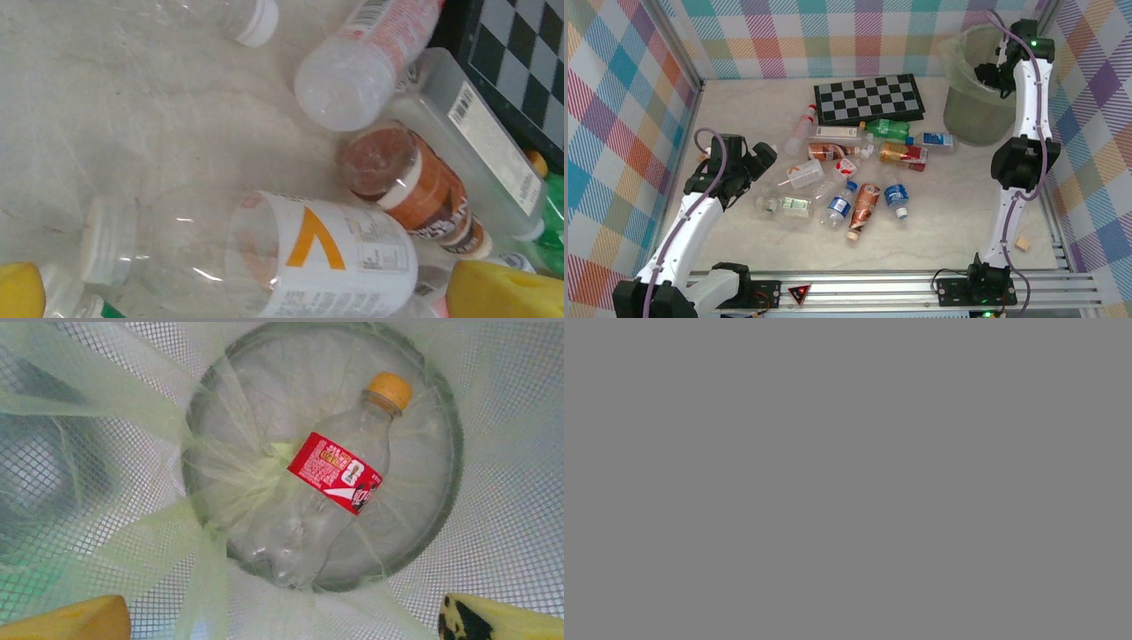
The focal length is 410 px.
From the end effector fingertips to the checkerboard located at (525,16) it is 39 cm.
